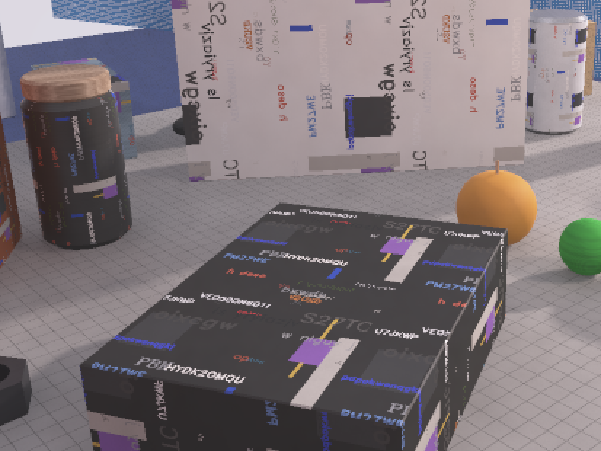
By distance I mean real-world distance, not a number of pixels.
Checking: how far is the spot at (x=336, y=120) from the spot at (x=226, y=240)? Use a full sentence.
The vector from the spot at (x=336, y=120) to the spot at (x=226, y=240) has a length of 17.2 cm.
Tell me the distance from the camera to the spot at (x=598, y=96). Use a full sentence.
Looking through the camera, the spot at (x=598, y=96) is about 101.1 cm away.
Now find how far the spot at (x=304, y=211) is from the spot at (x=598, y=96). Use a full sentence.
The vector from the spot at (x=598, y=96) to the spot at (x=304, y=211) has a length of 59.0 cm.
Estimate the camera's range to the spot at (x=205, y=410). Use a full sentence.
The z-distance from the camera to the spot at (x=205, y=410) is 39.1 cm.
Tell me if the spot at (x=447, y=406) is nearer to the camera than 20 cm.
no
